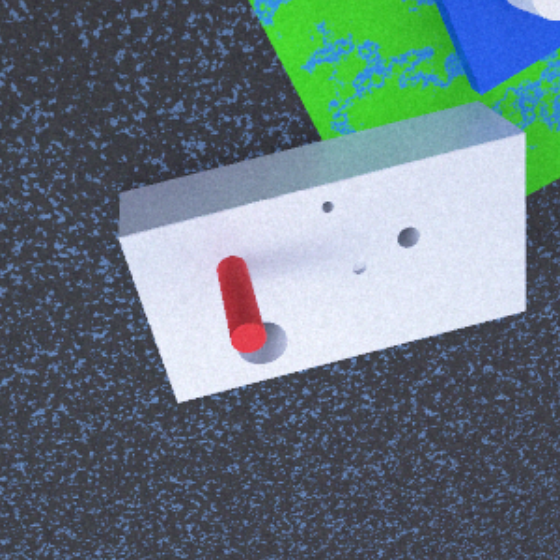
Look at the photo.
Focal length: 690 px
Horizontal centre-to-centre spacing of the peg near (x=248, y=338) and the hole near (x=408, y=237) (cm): 7.7
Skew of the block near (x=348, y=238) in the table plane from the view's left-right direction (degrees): 11
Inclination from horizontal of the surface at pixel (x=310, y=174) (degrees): 90
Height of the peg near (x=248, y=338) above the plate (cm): 5.0
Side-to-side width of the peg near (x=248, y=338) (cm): 1.3
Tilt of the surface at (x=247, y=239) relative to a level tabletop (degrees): 0
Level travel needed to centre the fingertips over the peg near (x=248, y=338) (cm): 7.2
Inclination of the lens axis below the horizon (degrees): 57
